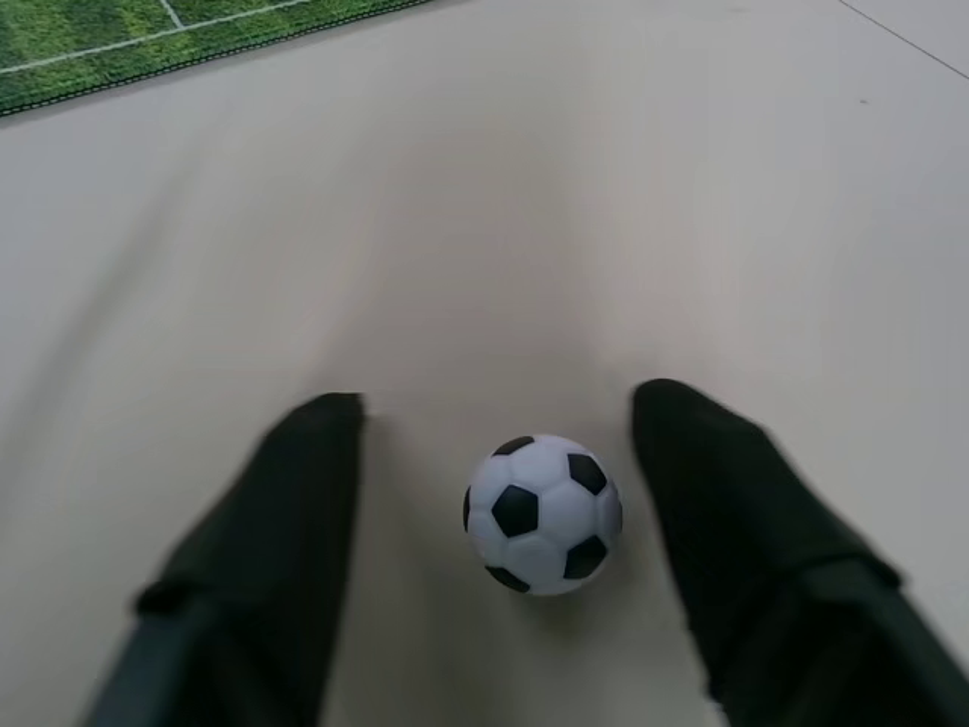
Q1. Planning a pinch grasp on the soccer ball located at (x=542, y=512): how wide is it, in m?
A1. About 0.022 m, judging by the image.

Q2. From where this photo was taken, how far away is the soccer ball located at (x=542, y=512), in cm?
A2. The depth is 8.2 cm.

